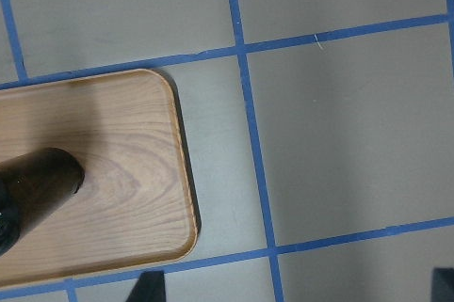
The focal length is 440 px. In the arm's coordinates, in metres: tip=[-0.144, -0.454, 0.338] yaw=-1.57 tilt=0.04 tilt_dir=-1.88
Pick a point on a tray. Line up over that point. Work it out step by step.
Tray: at (130, 218)
Where the gripper would land: (262, 138)
Gap right in the picture ≈ -0.153 m
Gap up in the picture ≈ -0.090 m
Picture right, in the arm's axes = (cos(yaw), sin(yaw)) = (cos(-1.57), sin(-1.57)) = (0.001, -1.000)
Picture up, in the arm's axes = (-sin(yaw), cos(yaw)) = (1.000, 0.001)
Move = gap right * picture right + gap up * picture up = -0.153 * (0.001, -1.000) + (-0.090) * (1.000, 0.001) = (-0.090, 0.153) m
Target = tip + move = (-0.144, -0.454) + (-0.090, 0.153) = (-0.234, -0.301) m
Distance to move = sqrt((-0.090)^2 + 0.153^2) = 0.178 m
Lined up already (within 0.02 m)? 0.178 >= 0.02, so no
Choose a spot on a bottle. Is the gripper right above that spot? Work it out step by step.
Bottle: at (5, 198)
Where the gripper would land: (262, 138)
Gap right in the picture ≈ -0.206 m
Gap up in the picture ≈ -0.019 m
Picture right, in the arm's axes = (cos(yaw), sin(yaw)) = (cos(-1.57), sin(-1.57)) = (0.001, -1.000)
Picture up, in the arm's axes = (-sin(yaw), cos(yaw)) = (1.000, 0.001)
Move = gap right * picture right + gap up * picture up = -0.206 * (0.001, -1.000) + (-0.019) * (1.000, 0.001) = (-0.019, 0.206) m
Target = tip + move = (-0.144, -0.454) + (-0.019, 0.206) = (-0.163, -0.248) m
Distance to move = sqrt((-0.019)^2 + 0.206^2) = 0.207 m
Lined up (within 0.02 m)? 0.207 >= 0.02, so no
